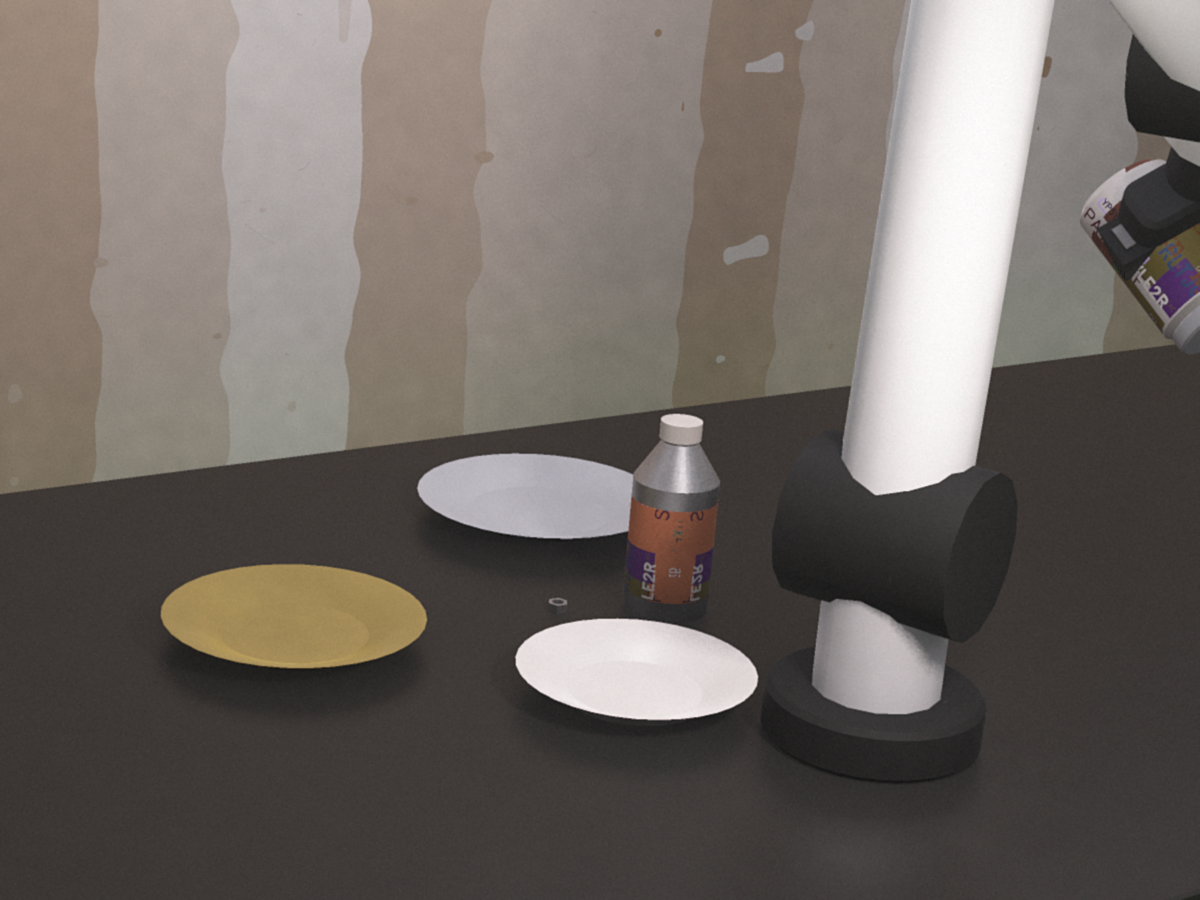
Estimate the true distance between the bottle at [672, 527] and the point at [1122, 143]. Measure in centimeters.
roughly 115 cm

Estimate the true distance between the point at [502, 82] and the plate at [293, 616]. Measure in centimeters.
roughly 67 cm

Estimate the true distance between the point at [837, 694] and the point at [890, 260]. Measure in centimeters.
roughly 28 cm

